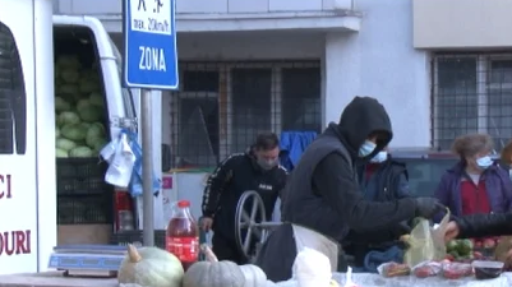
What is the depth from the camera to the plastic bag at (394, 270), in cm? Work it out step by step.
Opposite edges: (377, 270), (410, 267)
Actual size parallel to the image plane ~ 15.4 cm
Size in pixels = sqrt((410 - 377)**2 + (270 - 267)**2) = 33 px
Focal length ~ 1300 px
Depth = focal length * actual size / size in pixels = 1300 * 15.4 / 33 = 606.7 cm
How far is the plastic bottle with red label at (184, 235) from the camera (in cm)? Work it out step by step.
Opposite edges: (185, 200), (185, 269)
Actual size parallel to the image plane ~ 28.9 cm
Size in pixels = 269 - 200 = 69 px
Depth = focal length * actual size / size in pixels = 1300 * 28.9 / 69 = 544.5 cm
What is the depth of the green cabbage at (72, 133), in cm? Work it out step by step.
Opposite edges: (58, 132), (86, 129)
Actual size parallel to the image plane ~ 22.4 cm
Size in pixels = sqrt((86 - 58)**2 + (132 - 129)**2) = 28 px
Depth = focal length * actual size / size in pixels = 1300 * 22.4 / 28 = 1040.0 cm
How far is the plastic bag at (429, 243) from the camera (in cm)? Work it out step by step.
Opposite edges: (449, 212), (408, 266)
Actual size parallel to the image plane ~ 33.0 cm
Size in pixels = sqrt((449 - 408)**2 + (266 - 212)**2) = 68 px
Depth = focal length * actual size / size in pixels = 1300 * 33.0 / 68 = 630.9 cm
